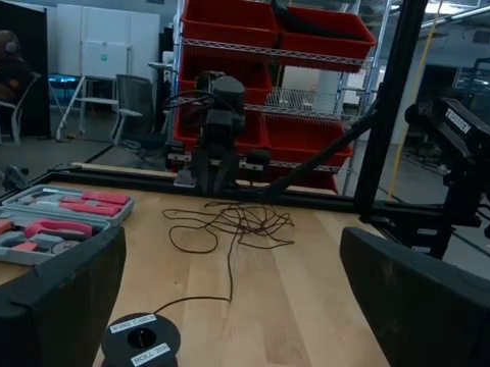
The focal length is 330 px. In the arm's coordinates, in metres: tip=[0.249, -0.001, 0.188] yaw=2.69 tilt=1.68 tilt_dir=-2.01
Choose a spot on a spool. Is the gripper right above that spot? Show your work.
Spool: at (141, 341)
Going straight down, the gripper lands: below the picture
Gap right in the picture ≈ -0.050 m
Gap up in the picture ≈ 0.145 m
Picture right, in the arm's axes = (cos(yaw), sin(yaw)) = (cos(2.69), sin(2.69)) = (-0.900, 0.436)
Picture up, in the arm's axes = (-sin(yaw), cos(yaw)) = (-0.436, -0.900)
Move = gap right · picture right + gap up · picture up = -0.050 · (-0.900, 0.436) + 0.145 · (-0.436, -0.900) = (-0.018, -0.152) m
Goal = tip + move = (0.249, -0.001) + (-0.018, -0.152) = (0.231, -0.153) m
Length of the move = √((-0.018)² + (-0.152)²) = 0.153 m
Lined up (within 0.02 m)? 0.153 ≥ 0.02, so no
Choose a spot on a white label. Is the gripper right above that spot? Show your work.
White label: at (159, 350)
Going straight down, the gripper lands: below the picture
Gap right in the picture ≈ -0.032 m
Gap up in the picture ≈ 0.133 m
Picture right, in the arm's axes = (cos(yaw), sin(yaw)) = (cos(2.69), sin(2.69)) = (-0.900, 0.436)
Picture up, in the arm's axes = (-sin(yaw), cos(yaw)) = (-0.436, -0.900)
Move = gap right · picture right + gap up · picture up = -0.032 · (-0.900, 0.436) + 0.133 · (-0.436, -0.900) = (-0.029, -0.134) m
Goal = tip + move = (0.249, -0.001) + (-0.029, -0.134) = (0.220, -0.135) m
Length of the move = √((-0.029)² + (-0.134)²) = 0.137 m
Lined up (within 0.02 m)? 0.137 ≥ 0.02, so no
